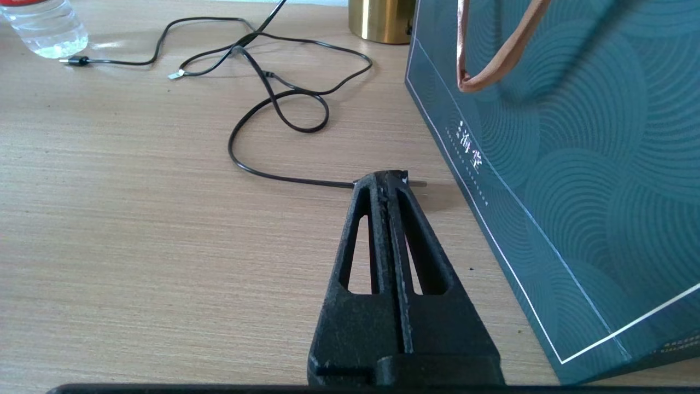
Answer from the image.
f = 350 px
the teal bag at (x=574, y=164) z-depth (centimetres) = 17.0
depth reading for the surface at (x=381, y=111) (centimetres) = 35.9
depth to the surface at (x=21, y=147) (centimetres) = 33.2
